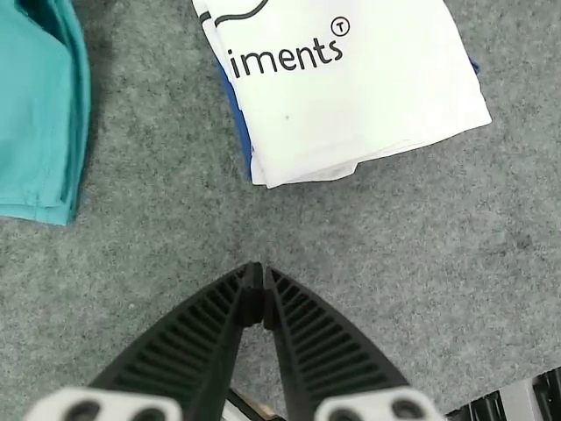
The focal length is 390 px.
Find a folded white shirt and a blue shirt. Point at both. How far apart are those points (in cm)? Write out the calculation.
Folded white shirt: pixel (351, 88), depth ≈ 24.3 cm
Blue shirt: pixel (235, 109), depth ≈ 25.1 cm
Gap across the image ≈ 7.3 cm
Depth gap = 25.1 - 24.3 = 0.8 cm
Straight-line distance = sqrt(gap across the image^2 + depth gap^2) = sqrt(7.3^2 + 0.8^2) = 7.3 cm
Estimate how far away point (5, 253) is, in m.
0.239
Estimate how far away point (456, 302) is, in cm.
29.1
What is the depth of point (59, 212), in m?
0.240
